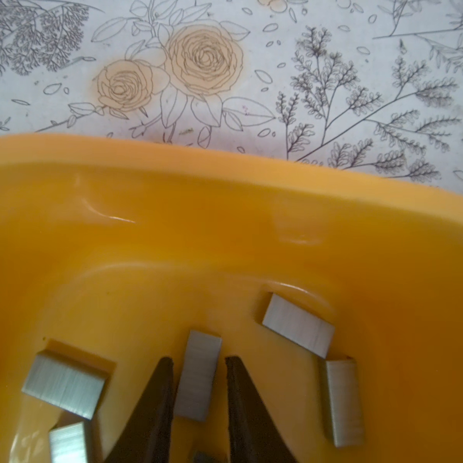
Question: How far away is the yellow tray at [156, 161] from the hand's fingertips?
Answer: 7.7 cm

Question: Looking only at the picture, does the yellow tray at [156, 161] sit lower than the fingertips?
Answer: no

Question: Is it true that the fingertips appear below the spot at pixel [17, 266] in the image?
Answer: yes

